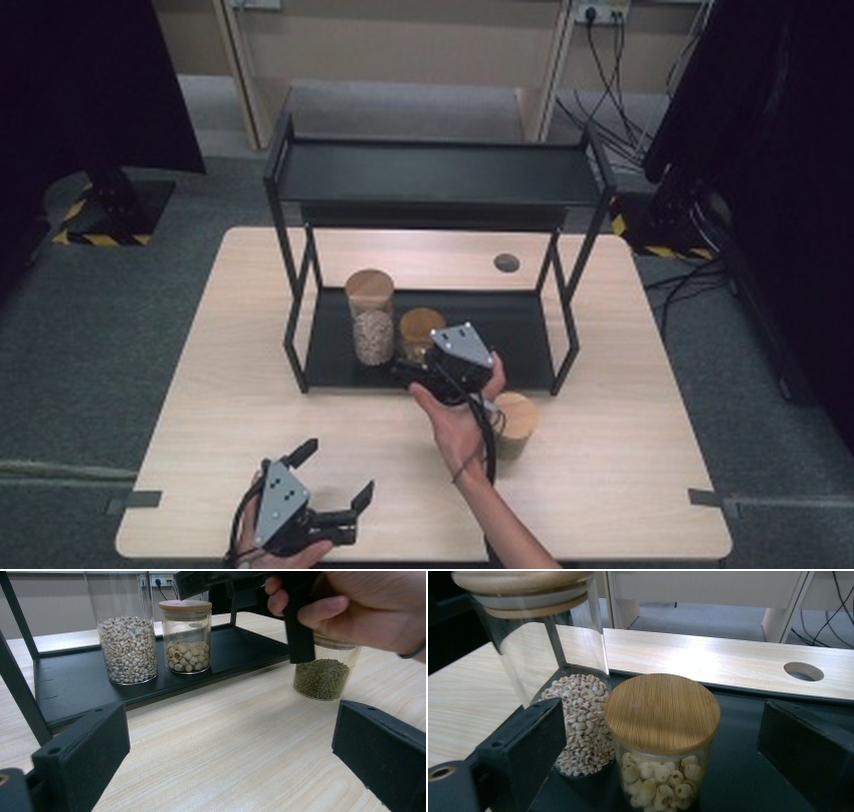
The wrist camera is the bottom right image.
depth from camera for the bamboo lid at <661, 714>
14.2 centimetres
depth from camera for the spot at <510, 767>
6.0 centimetres
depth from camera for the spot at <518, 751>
6.4 centimetres
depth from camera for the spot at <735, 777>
19.2 centimetres
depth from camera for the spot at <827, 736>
6.5 centimetres
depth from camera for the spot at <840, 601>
134.8 centimetres
